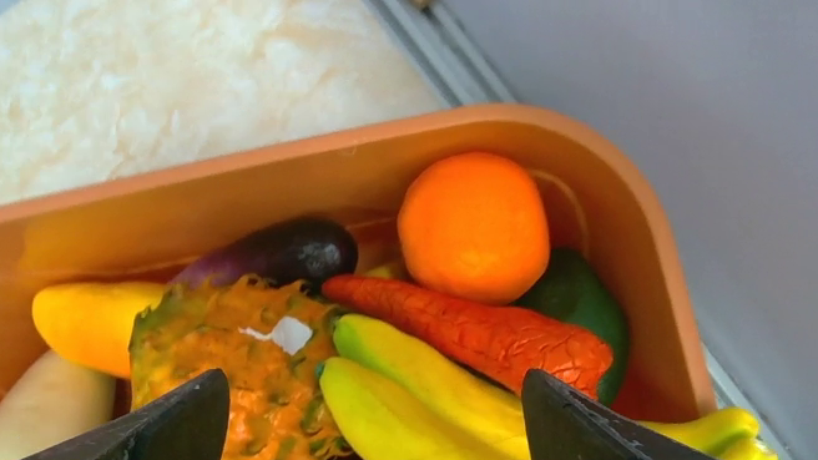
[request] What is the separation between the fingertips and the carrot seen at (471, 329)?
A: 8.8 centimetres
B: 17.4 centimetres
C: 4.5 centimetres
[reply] A: 8.8 centimetres
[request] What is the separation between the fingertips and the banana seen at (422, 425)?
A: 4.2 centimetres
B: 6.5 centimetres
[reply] B: 6.5 centimetres
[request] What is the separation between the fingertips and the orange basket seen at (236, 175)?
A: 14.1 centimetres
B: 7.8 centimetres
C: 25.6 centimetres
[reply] A: 14.1 centimetres
